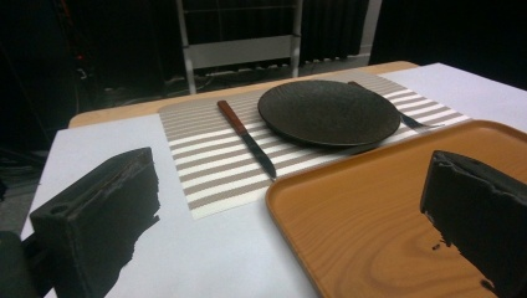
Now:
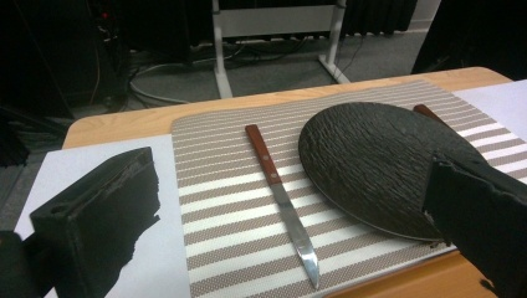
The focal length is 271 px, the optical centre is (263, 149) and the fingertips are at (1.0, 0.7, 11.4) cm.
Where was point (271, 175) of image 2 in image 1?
[239, 127]
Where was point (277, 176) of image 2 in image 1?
[244, 127]
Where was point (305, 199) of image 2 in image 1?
[265, 139]
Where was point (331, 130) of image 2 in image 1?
[282, 99]
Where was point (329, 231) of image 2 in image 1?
[285, 154]
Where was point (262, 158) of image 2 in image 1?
[231, 118]
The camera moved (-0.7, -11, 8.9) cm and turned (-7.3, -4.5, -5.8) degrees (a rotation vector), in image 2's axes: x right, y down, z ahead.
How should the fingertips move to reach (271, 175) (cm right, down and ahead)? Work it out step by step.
In image 1: (239, 127)
Lens distortion: small
Without the rotation = (239, 127) rotated by (7.3, 4.5, 5.8) degrees = (264, 91)
Parallax in y = 91 - 175 = -84 px
Pixels from centre = 91 - 149 = -58 px
Depth = (focal length * move down - pixels from centre * move ahead) / parallax = (271 * (-11) - (-58) * 8.9) / (-84) = (-2981 - (-516.2)) / (-84) = -2464.8 / (-84) = 29.3 cm
Right of the camera = (x - centre x) * depth / focal length = (271 - 263) * 29.3 / 271 = 0.9 cm
Down from the camera = (y - centre y) * depth / focal length = (175 - 149) * 29.3 / 271 = 2.8 cm
Offset = (right, down, depth) - fingertips = (0.9, 2.8, 29.3) - (1.0, 0.7, 11.4) = (-0.1, 2.1, 17.9) cm
If I closed now, would that point be between the fingertips? no
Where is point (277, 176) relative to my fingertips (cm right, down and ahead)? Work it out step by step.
In image 1: (244, 127)
Lens distortion: small
Without the rotation = (244, 127) rotated by (7.3, 4.5, 5.8) degrees = (269, 91)
Parallax in y = 91 - 176 = -85 px
Pixels from centre = 91 - 149 = -58 px
Depth = (focal length * move down - pixels from centre * move ahead) / parallax = (271 * (-11) - (-58) * 8.9) / (-85) = (-2981 - (-516.2)) / (-85) = -2464.8 / (-85) = 29.0 cm
Right of the camera = (x - centre x) * depth / focal length = (277 - 263) * 29.0 / 271 = 1.5 cm
Down from the camera = (y - centre y) * depth / focal length = (176 - 149) * 29.0 / 271 = 2.9 cm
Offset = (right, down, depth) - fingertips = (1.5, 2.9, 29.0) - (1.0, 0.7, 11.4) = (0.5, 2.2, 17.6) cm
If I closed now, would that point be between the fingertips? no
